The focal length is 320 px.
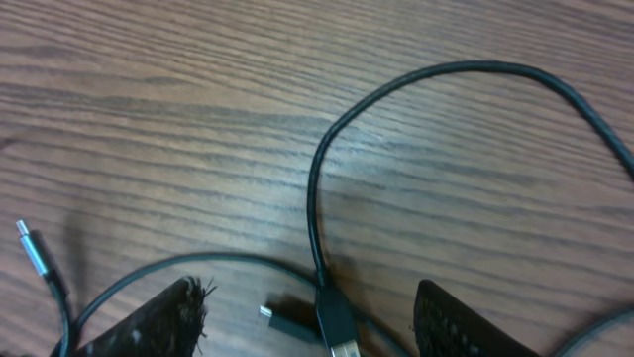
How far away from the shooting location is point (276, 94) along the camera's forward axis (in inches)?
6.78

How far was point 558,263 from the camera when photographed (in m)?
0.153

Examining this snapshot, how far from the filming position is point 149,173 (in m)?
0.174

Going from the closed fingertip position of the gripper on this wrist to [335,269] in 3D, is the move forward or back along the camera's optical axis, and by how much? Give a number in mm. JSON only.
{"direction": "forward", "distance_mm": 67}

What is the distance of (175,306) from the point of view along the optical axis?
7.7 cm

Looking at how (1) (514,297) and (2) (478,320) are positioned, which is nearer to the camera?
(2) (478,320)

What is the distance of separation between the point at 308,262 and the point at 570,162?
0.139m

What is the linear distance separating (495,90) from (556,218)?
2.74 inches

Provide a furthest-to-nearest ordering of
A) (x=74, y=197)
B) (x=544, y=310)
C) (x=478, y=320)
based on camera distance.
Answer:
1. (x=74, y=197)
2. (x=544, y=310)
3. (x=478, y=320)

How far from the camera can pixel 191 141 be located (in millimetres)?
174

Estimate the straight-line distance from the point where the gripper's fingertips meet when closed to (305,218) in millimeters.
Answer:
72

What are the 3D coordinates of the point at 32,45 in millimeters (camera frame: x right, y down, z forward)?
(-165, -77, 187)

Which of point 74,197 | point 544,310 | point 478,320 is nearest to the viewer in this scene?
point 478,320

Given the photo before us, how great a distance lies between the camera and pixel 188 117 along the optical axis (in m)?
0.175

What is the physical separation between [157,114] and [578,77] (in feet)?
0.725

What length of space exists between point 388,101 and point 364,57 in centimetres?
2.8

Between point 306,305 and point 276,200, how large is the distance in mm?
55

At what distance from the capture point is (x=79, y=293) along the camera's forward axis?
171 millimetres

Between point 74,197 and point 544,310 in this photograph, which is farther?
point 74,197

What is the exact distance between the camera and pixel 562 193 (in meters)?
0.156

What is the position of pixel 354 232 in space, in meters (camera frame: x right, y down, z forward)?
(0.020, 0.028, 0.163)

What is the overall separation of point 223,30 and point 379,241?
14.2 cm

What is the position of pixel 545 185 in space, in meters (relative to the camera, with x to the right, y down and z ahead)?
(0.114, 0.004, 0.157)

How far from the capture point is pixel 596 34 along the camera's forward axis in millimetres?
162

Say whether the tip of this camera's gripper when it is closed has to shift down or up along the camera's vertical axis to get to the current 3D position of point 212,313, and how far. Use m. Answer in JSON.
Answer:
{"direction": "down", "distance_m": 0.035}

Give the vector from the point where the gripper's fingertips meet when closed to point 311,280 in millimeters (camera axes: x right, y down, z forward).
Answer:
(-1, 17, 67)
